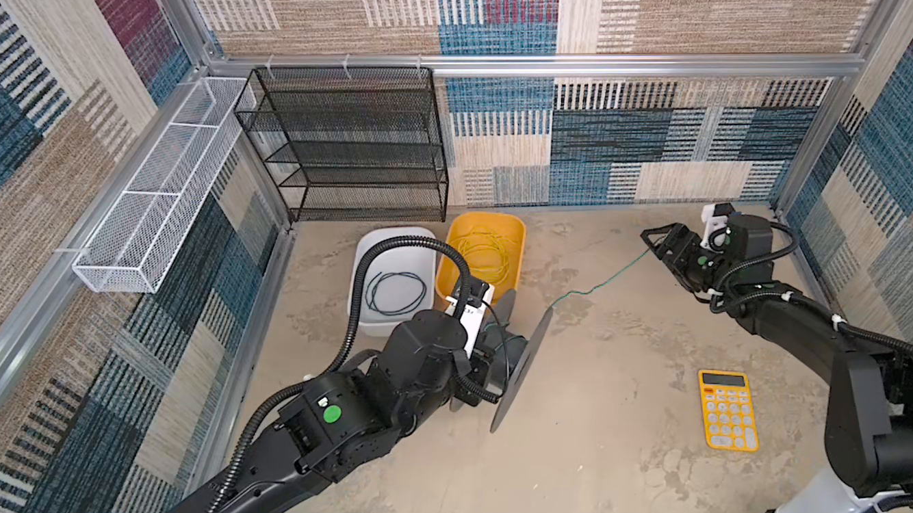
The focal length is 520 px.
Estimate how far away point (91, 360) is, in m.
0.693
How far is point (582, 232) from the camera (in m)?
1.226
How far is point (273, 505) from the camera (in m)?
0.428
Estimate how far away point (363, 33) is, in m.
0.933
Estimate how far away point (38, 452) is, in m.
0.614
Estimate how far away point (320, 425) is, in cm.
44.4
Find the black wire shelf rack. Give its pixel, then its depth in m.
(345, 143), 1.123 m
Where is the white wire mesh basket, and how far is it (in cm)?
(133, 247), 71.6 cm
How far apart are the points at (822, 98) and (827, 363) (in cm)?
75.2
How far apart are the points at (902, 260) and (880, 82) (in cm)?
32.8
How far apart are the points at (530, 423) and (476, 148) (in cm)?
59.7
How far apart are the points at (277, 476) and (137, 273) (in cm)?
38.0
